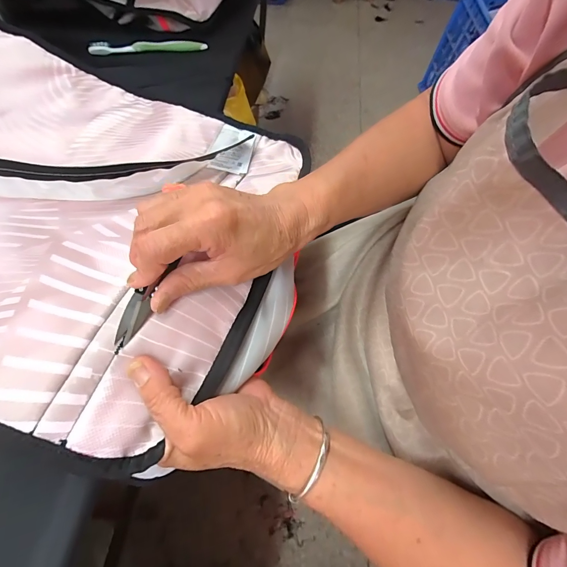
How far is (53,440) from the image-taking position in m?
0.191

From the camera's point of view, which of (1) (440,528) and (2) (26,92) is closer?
(1) (440,528)

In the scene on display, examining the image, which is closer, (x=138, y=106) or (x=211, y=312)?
(x=211, y=312)

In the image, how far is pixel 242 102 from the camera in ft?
2.449

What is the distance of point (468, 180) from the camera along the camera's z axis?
0.183 metres

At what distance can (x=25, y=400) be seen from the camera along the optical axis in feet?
0.618

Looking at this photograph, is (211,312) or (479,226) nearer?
(479,226)

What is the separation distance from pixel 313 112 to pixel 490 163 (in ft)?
5.560

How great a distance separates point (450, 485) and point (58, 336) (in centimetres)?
29.6

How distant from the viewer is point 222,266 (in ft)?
0.736

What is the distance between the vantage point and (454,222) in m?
0.197

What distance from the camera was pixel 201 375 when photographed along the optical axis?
237 mm

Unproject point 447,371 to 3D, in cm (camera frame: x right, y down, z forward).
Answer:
(8.9, 4.7, 19.7)

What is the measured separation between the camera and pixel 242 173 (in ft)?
1.183

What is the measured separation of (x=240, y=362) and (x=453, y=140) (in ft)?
0.879

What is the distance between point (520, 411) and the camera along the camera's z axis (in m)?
0.167

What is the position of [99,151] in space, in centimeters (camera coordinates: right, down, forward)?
(-21.2, -15.2, 35.2)

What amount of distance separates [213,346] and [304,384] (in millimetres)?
156

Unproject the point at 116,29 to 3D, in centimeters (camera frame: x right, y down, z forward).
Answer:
(-29.0, -44.2, 51.7)

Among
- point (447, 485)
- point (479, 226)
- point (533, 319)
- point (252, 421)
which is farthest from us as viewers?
point (447, 485)

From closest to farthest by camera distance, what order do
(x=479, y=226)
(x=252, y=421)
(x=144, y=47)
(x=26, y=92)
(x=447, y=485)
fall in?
(x=479, y=226) < (x=252, y=421) < (x=447, y=485) < (x=26, y=92) < (x=144, y=47)

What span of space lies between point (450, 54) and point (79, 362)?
2.048 meters

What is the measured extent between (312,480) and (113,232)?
0.802 feet
